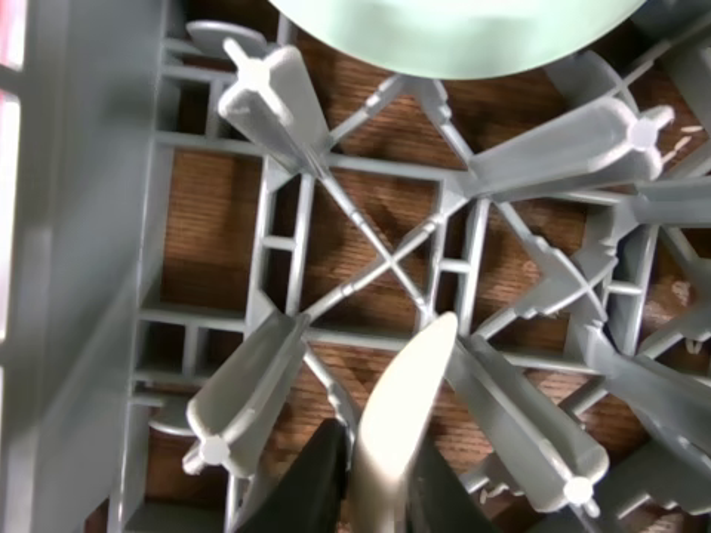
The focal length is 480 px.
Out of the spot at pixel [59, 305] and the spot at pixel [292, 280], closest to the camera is the spot at pixel [59, 305].
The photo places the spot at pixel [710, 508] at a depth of 0.131 m.
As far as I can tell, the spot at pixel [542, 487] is 0.071 m from the camera.
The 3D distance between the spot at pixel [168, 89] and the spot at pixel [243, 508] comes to 0.128 m.
